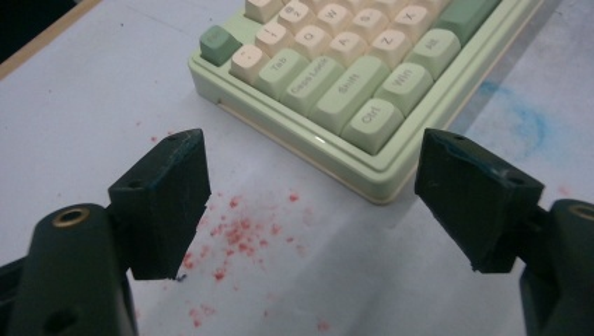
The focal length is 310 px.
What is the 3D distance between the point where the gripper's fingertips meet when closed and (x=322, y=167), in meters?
0.042

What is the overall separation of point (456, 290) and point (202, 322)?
105 mm

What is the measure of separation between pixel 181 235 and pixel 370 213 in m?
0.083

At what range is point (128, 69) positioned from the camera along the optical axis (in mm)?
248

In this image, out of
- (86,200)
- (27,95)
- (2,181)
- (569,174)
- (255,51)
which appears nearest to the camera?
(569,174)

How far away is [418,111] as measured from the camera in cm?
12.9

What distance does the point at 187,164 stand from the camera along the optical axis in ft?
0.302

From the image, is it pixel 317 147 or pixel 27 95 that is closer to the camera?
pixel 317 147

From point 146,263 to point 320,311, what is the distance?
7.4 centimetres

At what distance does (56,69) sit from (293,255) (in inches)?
11.69

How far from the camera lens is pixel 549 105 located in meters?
0.138

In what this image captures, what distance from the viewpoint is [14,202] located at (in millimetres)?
206

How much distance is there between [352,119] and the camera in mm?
128

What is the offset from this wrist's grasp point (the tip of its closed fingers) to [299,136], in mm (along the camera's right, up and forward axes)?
(-4, 10, 34)

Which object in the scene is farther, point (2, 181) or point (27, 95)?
point (27, 95)

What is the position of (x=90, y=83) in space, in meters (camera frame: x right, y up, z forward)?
(-0.174, 0.072, 0.253)

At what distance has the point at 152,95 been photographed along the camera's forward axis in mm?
222

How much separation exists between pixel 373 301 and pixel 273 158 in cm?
8.5

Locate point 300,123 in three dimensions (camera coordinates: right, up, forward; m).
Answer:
(0.001, 0.021, 0.141)

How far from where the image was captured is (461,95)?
0.448ft

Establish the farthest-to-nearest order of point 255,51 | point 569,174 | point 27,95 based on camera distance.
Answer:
1. point 27,95
2. point 255,51
3. point 569,174

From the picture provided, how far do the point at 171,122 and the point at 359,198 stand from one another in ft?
0.445

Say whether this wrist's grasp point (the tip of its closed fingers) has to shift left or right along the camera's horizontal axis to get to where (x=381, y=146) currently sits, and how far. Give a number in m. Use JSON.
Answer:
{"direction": "right", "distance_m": 0.030}

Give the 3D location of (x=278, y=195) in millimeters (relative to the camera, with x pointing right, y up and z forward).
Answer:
(-10, -13, 154)

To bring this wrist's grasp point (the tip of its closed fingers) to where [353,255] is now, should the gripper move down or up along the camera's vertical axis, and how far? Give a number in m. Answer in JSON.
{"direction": "down", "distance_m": 0.042}

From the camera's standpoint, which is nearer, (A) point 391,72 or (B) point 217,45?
(A) point 391,72

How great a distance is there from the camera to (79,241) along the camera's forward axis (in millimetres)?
64
